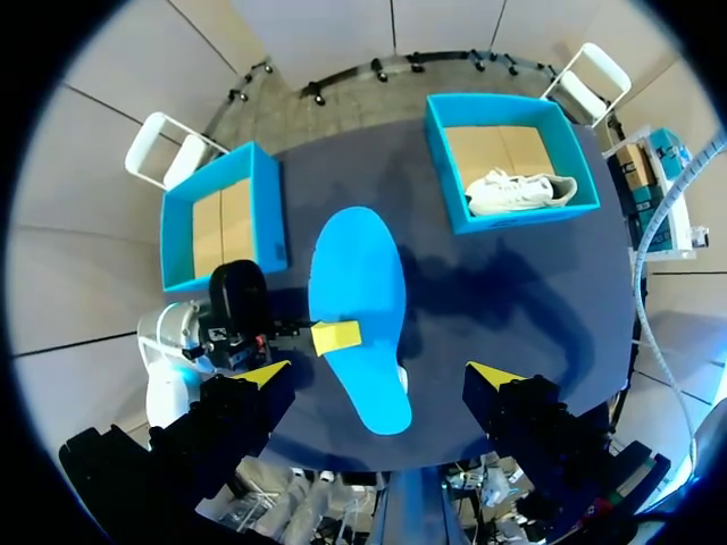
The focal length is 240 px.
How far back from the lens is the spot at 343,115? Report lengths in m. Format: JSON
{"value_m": 1.340}
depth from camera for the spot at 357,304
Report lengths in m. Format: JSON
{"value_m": 0.208}
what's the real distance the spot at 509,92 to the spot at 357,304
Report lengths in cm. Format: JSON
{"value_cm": 196.7}
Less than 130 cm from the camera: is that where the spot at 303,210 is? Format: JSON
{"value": true}
